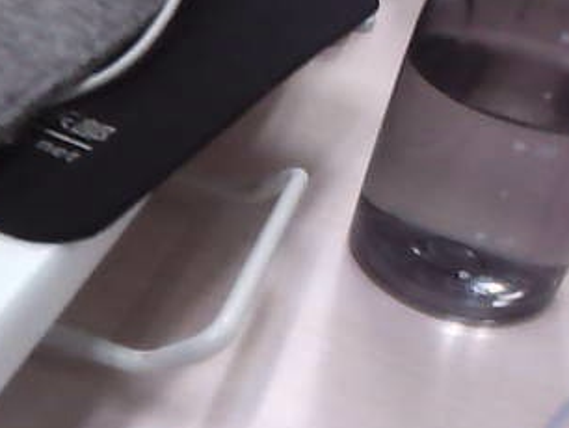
(1) How far back from the lens is pixel <352, 334> (centimeters)? Answer in a sentence.
Solution: The range from the camera to pixel <352, 334> is 25.1 centimetres.
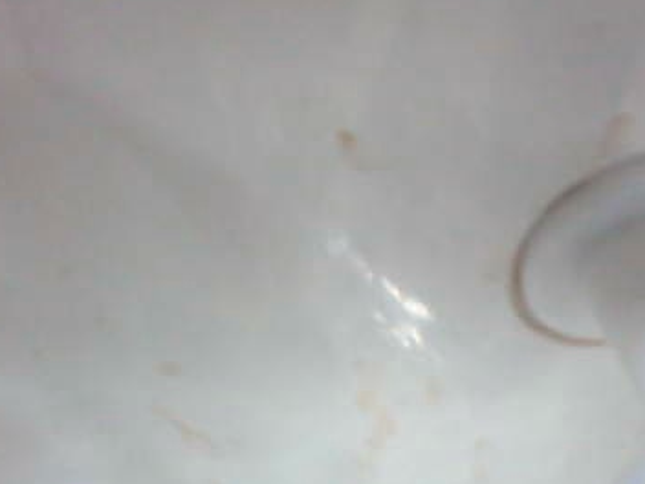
(2) How far back from the lens is pixel <603, 90> (centimeters)? Answer in a sentence.
Solution: The range from the camera to pixel <603, 90> is 9.1 centimetres.
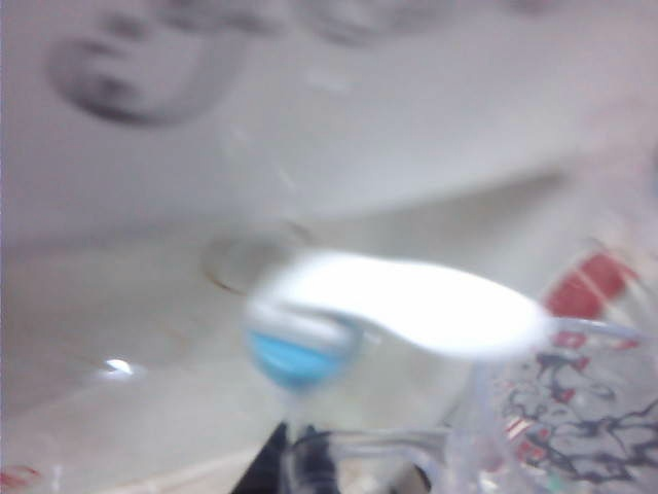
(3) How far back from the lens is pixel <151, 323> (centimeters)? Answer in a sentence.
Solution: The range from the camera to pixel <151, 323> is 15.4 centimetres.
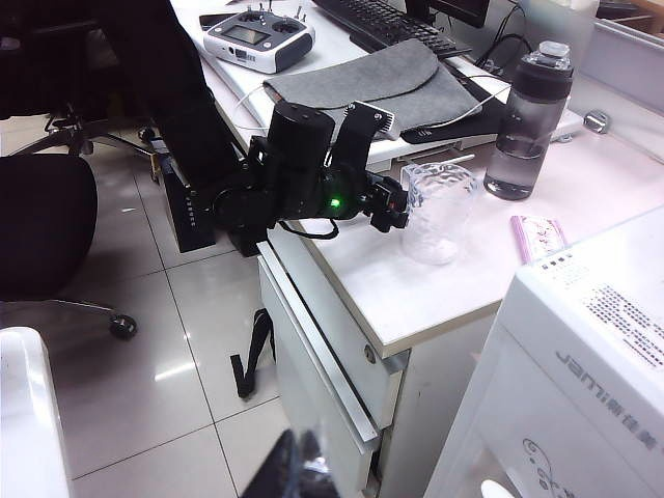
(4) How far back from the lens is pixel <289, 329> (centimeters)? Answer in a sentence.
Solution: The range from the camera to pixel <289, 329> is 82.7 centimetres.
